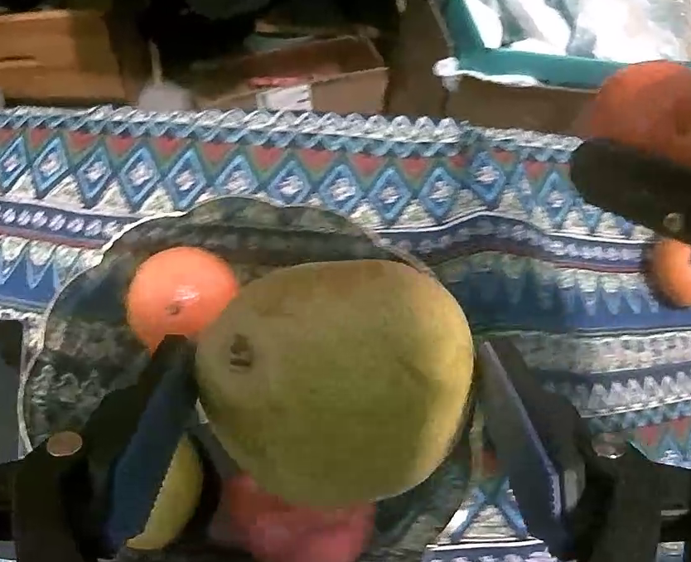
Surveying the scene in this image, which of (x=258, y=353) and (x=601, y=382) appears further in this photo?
(x=601, y=382)

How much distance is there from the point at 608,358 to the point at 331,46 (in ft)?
2.027

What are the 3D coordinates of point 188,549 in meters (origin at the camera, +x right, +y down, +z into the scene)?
(-0.083, 0.149, 0.241)

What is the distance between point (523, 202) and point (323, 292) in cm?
27.3

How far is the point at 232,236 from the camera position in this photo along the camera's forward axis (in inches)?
11.71

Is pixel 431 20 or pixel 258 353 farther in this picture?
pixel 431 20

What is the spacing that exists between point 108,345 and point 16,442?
9.1 cm

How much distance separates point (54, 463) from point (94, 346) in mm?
251

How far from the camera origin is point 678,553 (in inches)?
10.23

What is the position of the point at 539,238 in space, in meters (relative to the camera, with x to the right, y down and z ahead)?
(0.136, -0.027, 0.336)

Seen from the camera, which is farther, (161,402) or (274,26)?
(274,26)

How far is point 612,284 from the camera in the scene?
0.349 metres

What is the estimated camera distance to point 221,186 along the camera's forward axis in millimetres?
339

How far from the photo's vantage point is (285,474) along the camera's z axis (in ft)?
0.346

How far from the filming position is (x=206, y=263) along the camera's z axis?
0.904ft

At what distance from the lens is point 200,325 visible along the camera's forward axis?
0.261 metres

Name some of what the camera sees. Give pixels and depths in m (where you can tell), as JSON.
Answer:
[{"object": "small orange", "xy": [181, 295], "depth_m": 0.262}, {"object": "yellow fruit", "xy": [171, 488]}, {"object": "big yellow-green mango", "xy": [337, 380], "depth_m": 0.098}, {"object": "blue zigzag tablecloth", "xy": [6, 190], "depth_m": 0.312}, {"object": "red apple", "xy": [304, 521], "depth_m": 0.209}]

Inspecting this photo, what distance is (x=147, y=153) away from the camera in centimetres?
33.3
